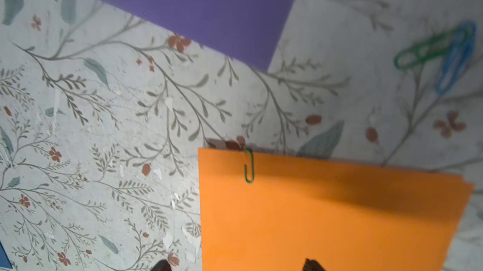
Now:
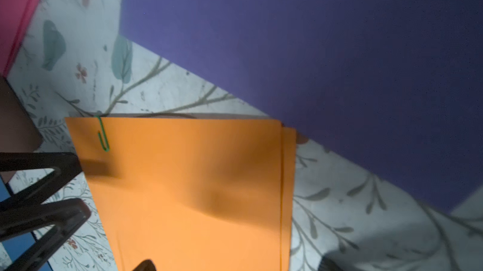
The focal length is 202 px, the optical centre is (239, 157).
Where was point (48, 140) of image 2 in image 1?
[4, 92]
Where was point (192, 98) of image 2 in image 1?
[119, 27]
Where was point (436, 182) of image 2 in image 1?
[258, 53]
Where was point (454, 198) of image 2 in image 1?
[268, 61]
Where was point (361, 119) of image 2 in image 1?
[215, 20]
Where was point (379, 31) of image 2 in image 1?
out of view
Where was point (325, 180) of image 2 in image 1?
[206, 68]
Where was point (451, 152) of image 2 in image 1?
[259, 32]
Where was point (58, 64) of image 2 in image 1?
[16, 18]
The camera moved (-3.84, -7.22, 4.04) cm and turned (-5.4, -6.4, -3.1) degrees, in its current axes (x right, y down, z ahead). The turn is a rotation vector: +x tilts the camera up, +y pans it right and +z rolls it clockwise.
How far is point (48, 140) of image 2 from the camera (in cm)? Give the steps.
In image 1: (4, 92)
Lens distortion: small
With the camera's turn undone = (4, 92) rotated by (5.4, 6.4, 3.1) degrees = (48, 68)
Shift in y = 68 − 140 = -72 px
Pixels from centre = 68 − 157 = -89 px
Depth = (focal length × move down − pixels from centre × move ahead) / shift = (202 × (-7.22) − (-89) × 4.04) / (-72) = (-1458.44 − (-359.56)) / (-72) = -1098.88 / (-72) = 15.3 cm
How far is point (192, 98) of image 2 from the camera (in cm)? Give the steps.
In image 1: (119, 27)
Lens distortion: small, but non-square pixels can throw off triangulation
Depth ≈ 9.4 cm
